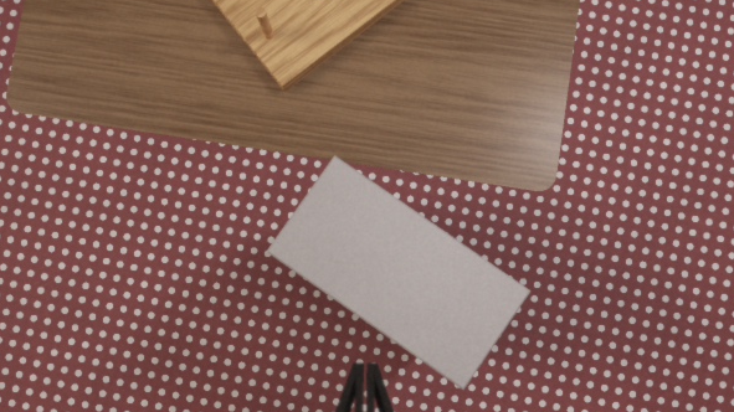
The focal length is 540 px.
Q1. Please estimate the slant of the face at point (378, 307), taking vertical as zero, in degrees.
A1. 90

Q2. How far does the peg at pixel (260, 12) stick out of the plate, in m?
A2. 0.03

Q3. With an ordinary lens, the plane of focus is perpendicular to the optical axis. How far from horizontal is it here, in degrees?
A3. 7

